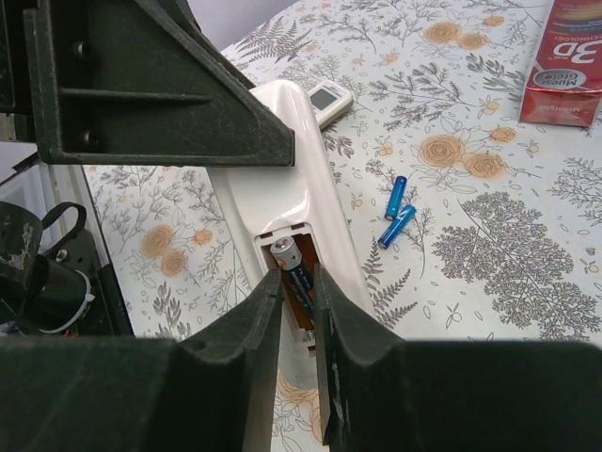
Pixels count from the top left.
The white remote control @ (331,99): still ahead of the fingertips after they advance 600 mm in the direction they face? Answer yes or no.
Answer:
No
State whether the white remote control @ (331,99) appears left or right of the gripper.
Answer:
Right
